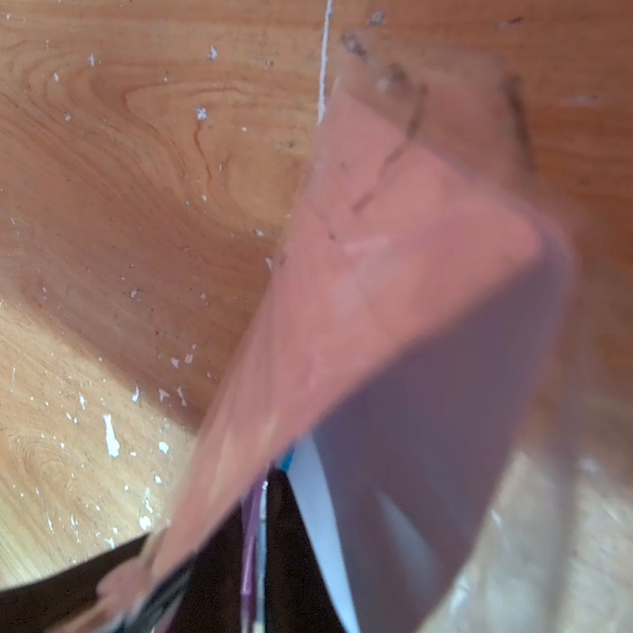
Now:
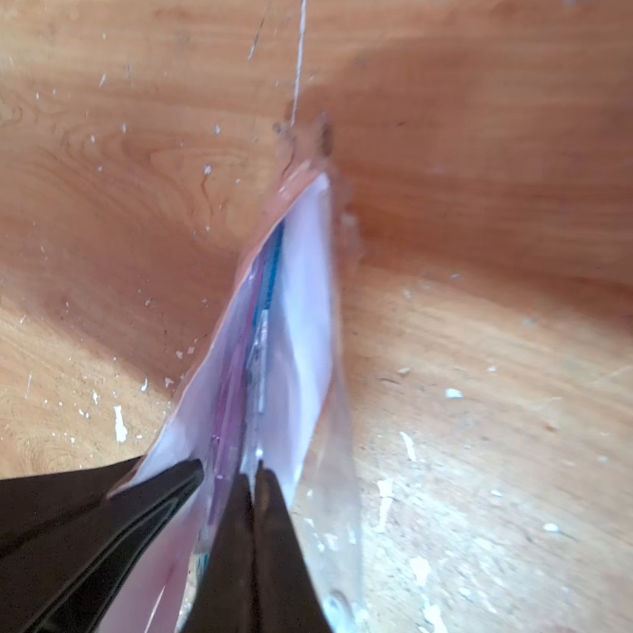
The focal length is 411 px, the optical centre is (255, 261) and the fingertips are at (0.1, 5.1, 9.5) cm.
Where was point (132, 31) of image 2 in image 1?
out of view
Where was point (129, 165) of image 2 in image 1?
[102, 112]
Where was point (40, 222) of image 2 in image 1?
[8, 188]
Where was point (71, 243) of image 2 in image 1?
[43, 215]
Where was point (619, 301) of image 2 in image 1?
out of view
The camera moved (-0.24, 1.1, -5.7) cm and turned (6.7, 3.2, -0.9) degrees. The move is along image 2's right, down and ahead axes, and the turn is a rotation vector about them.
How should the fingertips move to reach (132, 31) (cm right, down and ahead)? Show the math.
Match in image 1: out of view, so can't triangulate
Depth by eye ≈ 22.7 cm
Right of the camera ≈ -6.8 cm
Down from the camera ≈ -11.8 cm
From the fingertips = (right, down, depth) − fingertips = (-6.8, -11.8, 22.7) − (0.1, 5.1, 9.5) = (-6.9, -16.9, 13.2) cm
Between the fingers? no
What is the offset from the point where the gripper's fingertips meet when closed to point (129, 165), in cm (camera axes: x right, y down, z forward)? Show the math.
Match in image 1: (102, 112)
Lens distortion: small
Without the rotation = (102, 112) rotated by (-6.7, -3.2, 0.9) degrees = (83, 159)
Parallax in x = 83 − 129 = -46 px
Pixels from centre = 83 − 255 = -172 px
Depth = (focal length × move right − pixels from centre × move ahead) / parallax = (411 × (-0.24) − (-172) × (-5.7)) / (-46) = (-98.64 − 980.4) / (-46) = -1079.04 / (-46) = 23.5 cm
Right of the camera ≈ -7.2 cm
Down from the camera ≈ -5.1 cm
From the fingertips = (right, down, depth) − fingertips = (-7.2, -5.1, 23.5) − (0.1, 5.1, 9.5) = (-7.3, -10.2, 14.0) cm
Between the fingers? no
